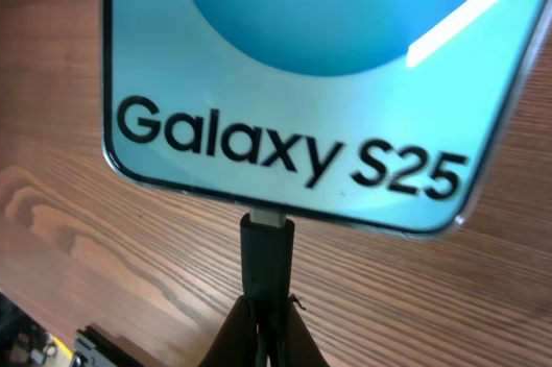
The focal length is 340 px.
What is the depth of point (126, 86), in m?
0.062
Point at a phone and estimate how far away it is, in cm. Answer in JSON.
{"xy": [313, 108], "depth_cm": 5.9}
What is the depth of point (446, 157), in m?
0.059
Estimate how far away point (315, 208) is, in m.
0.065
